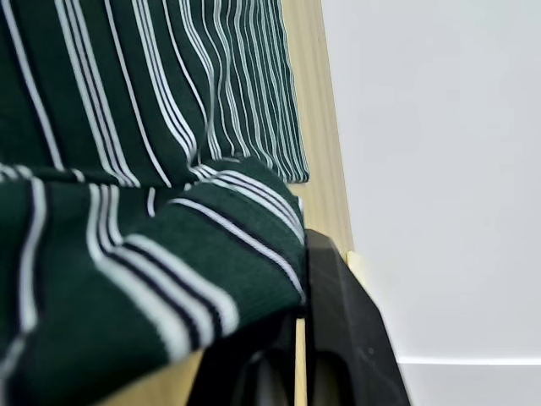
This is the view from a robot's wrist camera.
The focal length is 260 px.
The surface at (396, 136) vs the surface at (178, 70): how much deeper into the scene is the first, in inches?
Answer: approximately 18 inches
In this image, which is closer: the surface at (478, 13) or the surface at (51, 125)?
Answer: the surface at (51, 125)
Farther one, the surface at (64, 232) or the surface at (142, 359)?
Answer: the surface at (64, 232)
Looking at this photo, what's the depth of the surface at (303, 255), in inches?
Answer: approximately 3 inches
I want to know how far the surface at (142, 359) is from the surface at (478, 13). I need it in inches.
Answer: approximately 30 inches
